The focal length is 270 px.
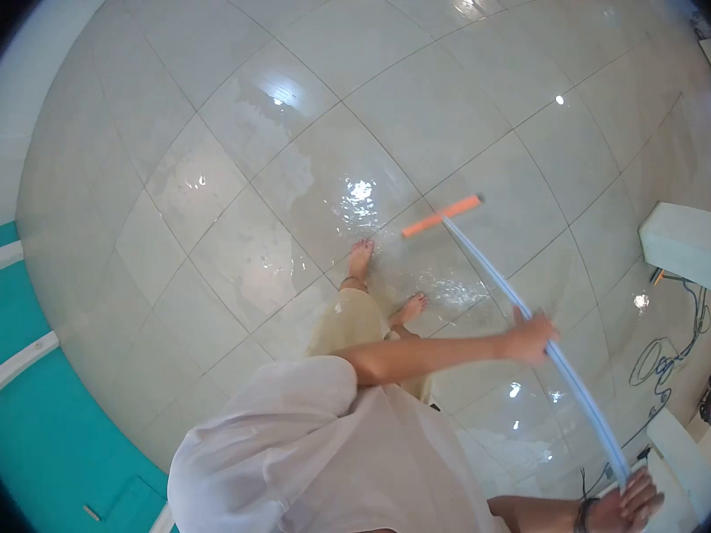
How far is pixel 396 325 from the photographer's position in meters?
1.219

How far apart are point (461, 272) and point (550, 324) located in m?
0.914

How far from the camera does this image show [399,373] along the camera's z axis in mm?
360

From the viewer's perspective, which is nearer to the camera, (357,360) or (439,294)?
(357,360)

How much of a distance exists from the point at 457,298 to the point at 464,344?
0.980 m

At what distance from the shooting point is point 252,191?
49.13 inches

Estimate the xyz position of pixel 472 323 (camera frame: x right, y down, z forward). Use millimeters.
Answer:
(580, 285, 1259)

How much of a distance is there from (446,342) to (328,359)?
0.534 ft

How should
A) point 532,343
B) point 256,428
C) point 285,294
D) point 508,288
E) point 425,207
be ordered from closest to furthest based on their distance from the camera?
point 256,428 → point 532,343 → point 508,288 → point 425,207 → point 285,294

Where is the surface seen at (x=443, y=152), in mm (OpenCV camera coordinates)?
(381, -502, 1080)

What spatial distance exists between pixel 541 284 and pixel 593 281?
1.247 feet

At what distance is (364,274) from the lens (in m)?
1.264

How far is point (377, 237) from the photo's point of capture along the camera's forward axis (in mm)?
1243

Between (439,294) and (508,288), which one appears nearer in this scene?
(508,288)

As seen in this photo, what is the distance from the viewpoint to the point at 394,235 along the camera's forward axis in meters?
1.239

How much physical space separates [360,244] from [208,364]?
122.4cm

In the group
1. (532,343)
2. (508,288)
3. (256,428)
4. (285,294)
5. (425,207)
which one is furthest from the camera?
(285,294)

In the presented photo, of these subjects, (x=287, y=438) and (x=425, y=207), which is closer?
(x=287, y=438)

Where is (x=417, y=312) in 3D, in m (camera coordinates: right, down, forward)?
(0.298, 0.223, 1.287)

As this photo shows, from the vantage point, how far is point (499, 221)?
3.869 ft

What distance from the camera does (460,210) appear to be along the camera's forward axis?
1130 millimetres

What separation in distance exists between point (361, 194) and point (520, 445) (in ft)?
7.224

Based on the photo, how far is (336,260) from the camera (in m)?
1.278
